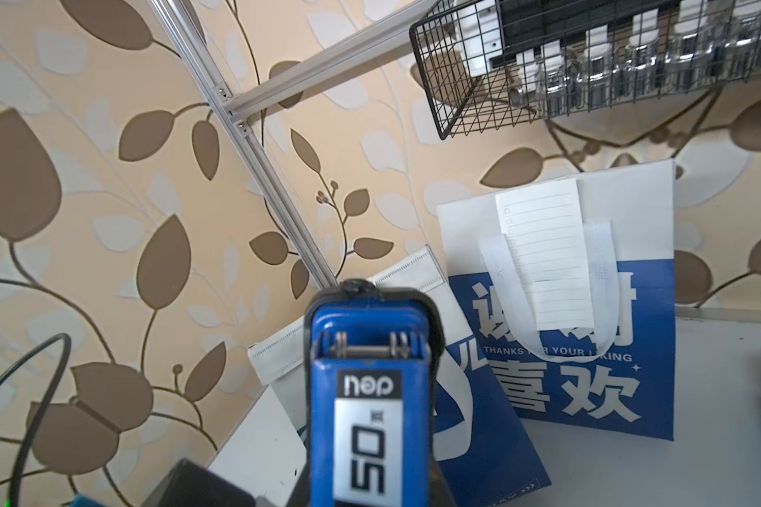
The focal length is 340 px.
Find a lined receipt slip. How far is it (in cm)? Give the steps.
Pixel: (539, 212)
Edges: (535, 185), (557, 328)
Apparent span = sqrt((557 - 535)**2 + (328 - 185)**2) = 145 px
Physical span ~ 13.7 cm
Distance from the camera = focal length * physical span / apparent span = 340 * 13.7 / 145 = 32.1 cm
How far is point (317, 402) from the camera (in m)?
0.062
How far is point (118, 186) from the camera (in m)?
0.545
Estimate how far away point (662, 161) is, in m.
0.271
